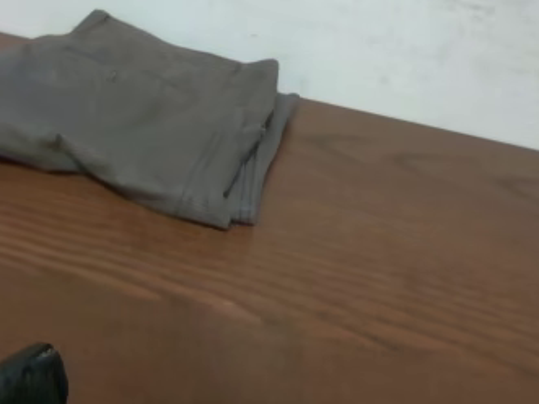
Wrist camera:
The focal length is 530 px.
Hey, is the grey cloth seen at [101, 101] within 0.2 m of your fingertips right now? (yes/no)
=> No.
